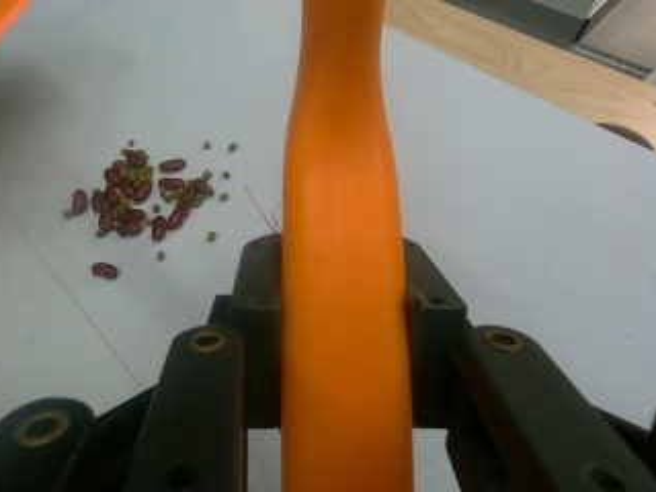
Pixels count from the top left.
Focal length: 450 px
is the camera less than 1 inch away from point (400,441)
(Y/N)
N

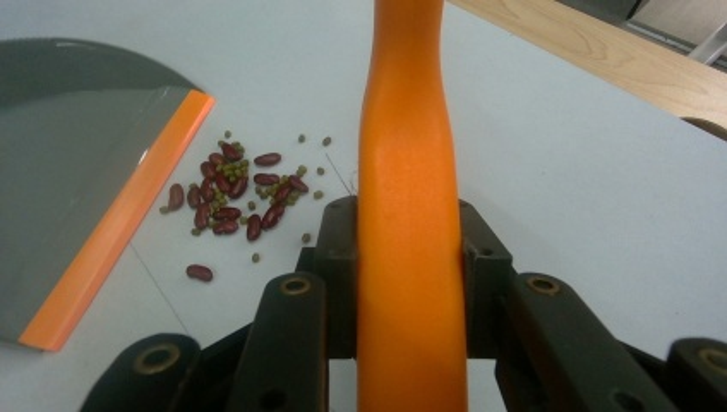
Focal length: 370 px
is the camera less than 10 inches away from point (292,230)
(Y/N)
Y

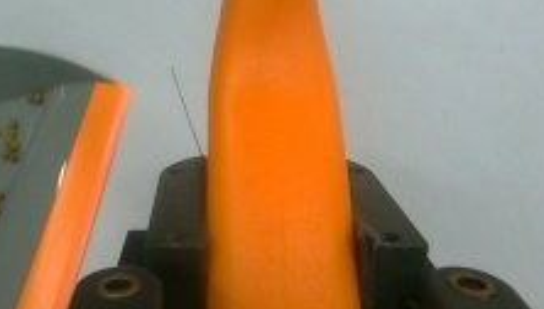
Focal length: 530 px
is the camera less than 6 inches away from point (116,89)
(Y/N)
N

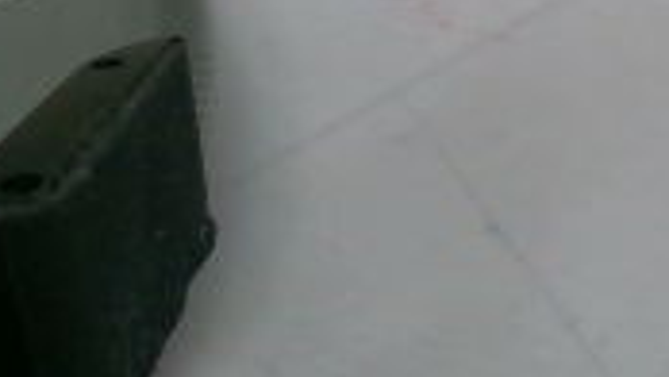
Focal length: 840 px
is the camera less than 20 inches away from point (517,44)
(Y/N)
Y

